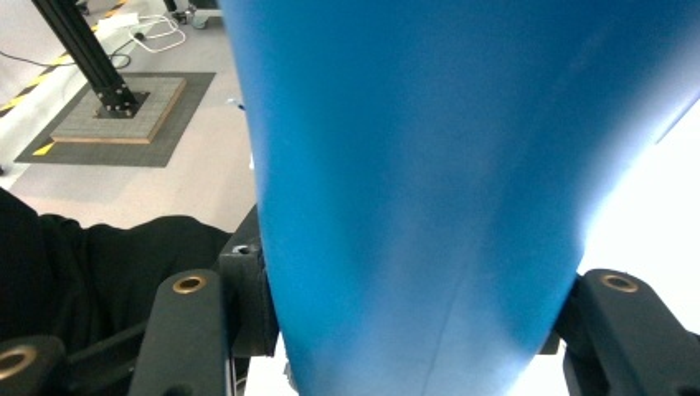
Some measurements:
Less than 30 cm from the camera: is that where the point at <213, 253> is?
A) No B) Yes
A

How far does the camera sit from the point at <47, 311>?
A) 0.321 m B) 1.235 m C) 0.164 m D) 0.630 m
A

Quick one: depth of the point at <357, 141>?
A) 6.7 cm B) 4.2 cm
B

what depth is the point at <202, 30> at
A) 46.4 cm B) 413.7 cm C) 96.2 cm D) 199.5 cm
D

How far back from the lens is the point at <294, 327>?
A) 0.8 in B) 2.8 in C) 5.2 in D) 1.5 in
B

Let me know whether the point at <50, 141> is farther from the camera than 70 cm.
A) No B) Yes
B

